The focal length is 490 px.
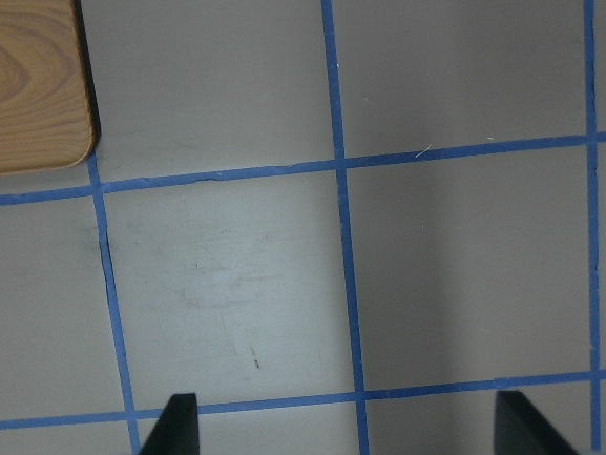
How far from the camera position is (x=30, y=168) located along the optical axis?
474 mm

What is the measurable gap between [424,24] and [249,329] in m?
0.340

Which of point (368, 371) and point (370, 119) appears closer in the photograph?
point (370, 119)

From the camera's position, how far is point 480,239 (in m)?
0.476

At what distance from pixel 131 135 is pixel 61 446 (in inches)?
13.30

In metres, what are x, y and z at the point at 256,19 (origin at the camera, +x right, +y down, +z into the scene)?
(-0.043, -0.194, 0.453)

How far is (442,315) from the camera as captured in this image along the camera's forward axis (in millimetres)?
488

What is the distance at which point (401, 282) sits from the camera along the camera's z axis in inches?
19.06

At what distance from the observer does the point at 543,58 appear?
45.1cm

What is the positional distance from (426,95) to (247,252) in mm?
231

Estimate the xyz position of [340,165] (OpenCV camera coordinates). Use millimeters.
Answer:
(37, -60, 470)

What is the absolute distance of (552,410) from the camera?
499 millimetres

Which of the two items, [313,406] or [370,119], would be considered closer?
[370,119]

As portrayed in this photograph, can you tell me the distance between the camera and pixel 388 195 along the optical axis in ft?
1.551

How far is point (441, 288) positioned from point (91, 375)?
37.0 cm

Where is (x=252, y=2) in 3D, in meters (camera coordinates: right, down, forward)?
(-0.047, -0.209, 0.451)

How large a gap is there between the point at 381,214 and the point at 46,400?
398mm

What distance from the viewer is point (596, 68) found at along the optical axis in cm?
45.1

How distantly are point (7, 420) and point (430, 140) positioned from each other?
524 mm

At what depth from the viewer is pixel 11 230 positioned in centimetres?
48.7
